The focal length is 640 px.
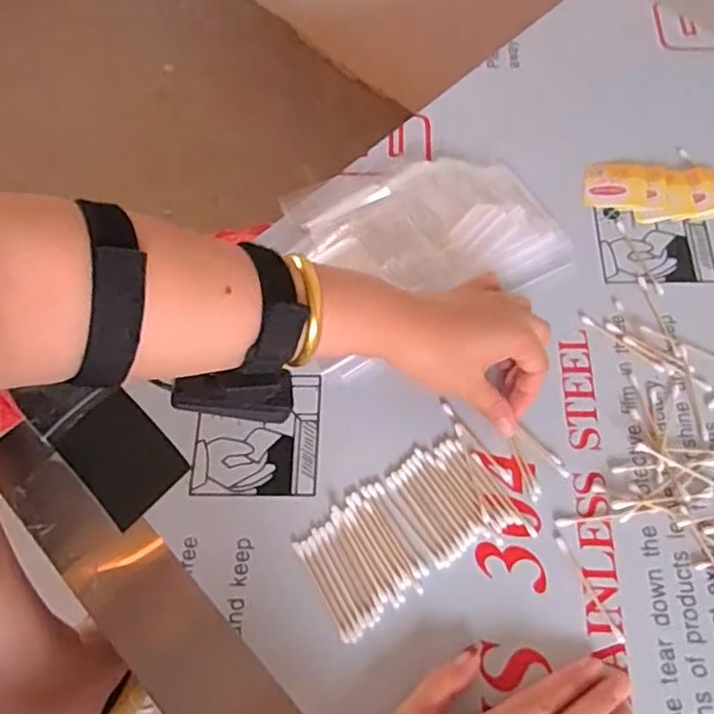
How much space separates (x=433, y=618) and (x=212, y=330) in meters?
0.23

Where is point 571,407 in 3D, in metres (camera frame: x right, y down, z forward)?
(0.157, 0.037, 0.462)

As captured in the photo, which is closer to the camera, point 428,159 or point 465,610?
point 465,610

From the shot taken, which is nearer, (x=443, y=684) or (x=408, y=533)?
(x=443, y=684)

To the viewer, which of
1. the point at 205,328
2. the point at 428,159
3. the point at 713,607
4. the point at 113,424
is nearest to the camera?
the point at 205,328

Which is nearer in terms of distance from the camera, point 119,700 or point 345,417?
point 345,417

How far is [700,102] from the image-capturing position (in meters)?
0.58

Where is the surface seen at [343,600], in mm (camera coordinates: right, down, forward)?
(-9, 159, 415)

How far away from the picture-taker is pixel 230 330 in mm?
326

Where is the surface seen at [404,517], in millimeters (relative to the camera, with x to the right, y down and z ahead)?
(33, 110, 435)

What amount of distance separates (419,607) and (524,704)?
0.08m

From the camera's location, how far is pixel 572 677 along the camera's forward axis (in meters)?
0.38

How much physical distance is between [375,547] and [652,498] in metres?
0.19

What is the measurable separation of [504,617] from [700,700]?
0.13 meters

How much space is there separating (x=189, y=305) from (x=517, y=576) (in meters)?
0.27

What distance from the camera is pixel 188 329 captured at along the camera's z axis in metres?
0.32

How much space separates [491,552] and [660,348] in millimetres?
202

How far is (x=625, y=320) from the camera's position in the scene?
488 millimetres

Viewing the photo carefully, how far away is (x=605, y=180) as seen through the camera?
1.790 feet

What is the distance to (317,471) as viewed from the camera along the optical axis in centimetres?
45.6

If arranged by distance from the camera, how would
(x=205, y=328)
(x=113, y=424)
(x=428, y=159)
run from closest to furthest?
1. (x=205, y=328)
2. (x=113, y=424)
3. (x=428, y=159)

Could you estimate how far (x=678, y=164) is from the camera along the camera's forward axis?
55.1cm

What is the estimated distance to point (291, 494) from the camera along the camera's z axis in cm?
45.0
